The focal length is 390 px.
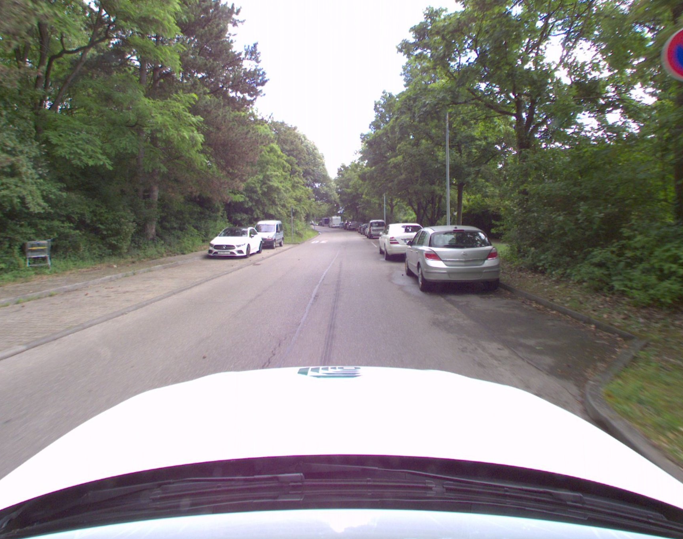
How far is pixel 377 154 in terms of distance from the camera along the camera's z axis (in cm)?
2970

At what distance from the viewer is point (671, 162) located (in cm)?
581

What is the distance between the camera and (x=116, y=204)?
1421 centimetres

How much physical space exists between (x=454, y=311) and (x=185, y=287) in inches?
250

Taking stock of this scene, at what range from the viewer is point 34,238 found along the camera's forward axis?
11534 millimetres

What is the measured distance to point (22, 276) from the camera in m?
9.75

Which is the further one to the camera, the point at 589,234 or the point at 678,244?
the point at 589,234

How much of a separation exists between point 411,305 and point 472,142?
12.8 meters

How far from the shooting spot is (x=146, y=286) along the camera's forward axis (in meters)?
9.34

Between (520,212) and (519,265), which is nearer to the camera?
(520,212)

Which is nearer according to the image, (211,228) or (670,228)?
(670,228)

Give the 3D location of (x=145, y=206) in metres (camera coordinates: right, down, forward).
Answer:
(-9.07, -2.89, 17.16)

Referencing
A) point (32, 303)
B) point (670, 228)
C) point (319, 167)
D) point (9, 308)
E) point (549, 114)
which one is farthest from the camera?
point (319, 167)

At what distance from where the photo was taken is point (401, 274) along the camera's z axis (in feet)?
37.6

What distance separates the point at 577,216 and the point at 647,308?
2.10 metres

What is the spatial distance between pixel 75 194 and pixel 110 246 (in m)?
2.39

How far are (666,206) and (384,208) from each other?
5111cm

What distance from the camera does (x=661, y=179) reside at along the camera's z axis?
275 inches

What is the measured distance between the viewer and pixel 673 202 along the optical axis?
642cm

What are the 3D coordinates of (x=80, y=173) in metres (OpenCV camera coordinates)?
(-11.08, -3.99, 15.48)

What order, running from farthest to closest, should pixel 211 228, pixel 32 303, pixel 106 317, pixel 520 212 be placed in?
pixel 211 228 → pixel 520 212 → pixel 32 303 → pixel 106 317

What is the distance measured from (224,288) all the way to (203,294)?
0.78 m

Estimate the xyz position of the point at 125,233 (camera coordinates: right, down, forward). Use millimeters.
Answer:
(-8359, -1393, 14483)
